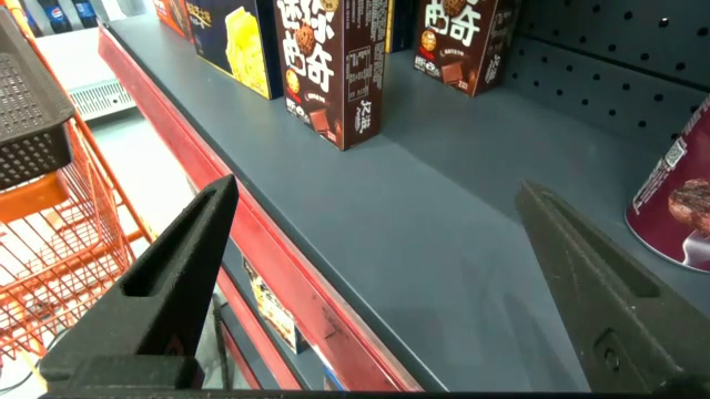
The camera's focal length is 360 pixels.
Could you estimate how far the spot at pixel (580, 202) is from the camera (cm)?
about 28.0 cm
